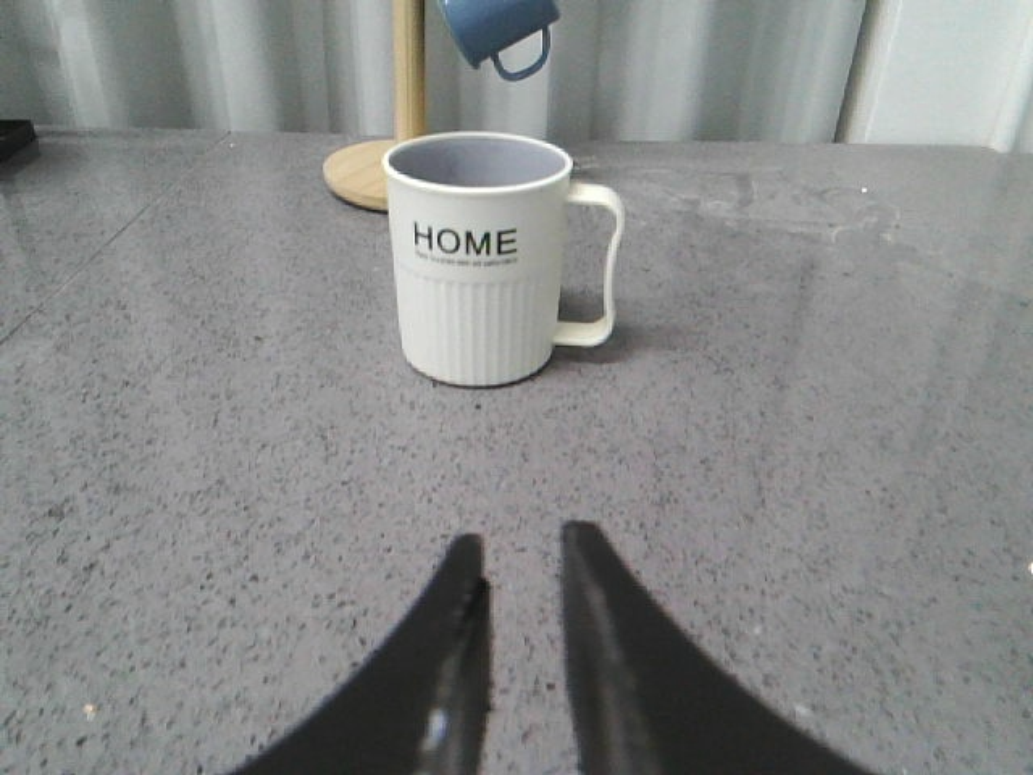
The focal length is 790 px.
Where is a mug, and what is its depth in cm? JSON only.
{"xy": [475, 197], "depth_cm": 32.0}
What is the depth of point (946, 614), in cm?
26.9
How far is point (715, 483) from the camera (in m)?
0.32
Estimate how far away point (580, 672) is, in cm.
9.7
